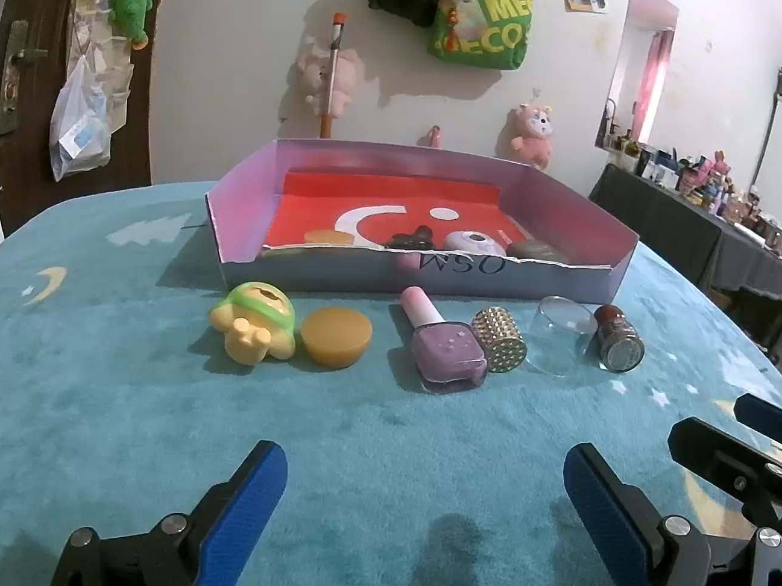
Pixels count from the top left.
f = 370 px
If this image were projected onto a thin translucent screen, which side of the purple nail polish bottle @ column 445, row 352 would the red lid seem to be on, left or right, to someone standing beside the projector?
right

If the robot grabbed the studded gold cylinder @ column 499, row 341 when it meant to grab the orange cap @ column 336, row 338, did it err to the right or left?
right

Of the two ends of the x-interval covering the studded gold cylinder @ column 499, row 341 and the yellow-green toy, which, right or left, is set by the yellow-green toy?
left

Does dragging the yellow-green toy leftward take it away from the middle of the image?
yes

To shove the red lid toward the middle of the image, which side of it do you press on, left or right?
right

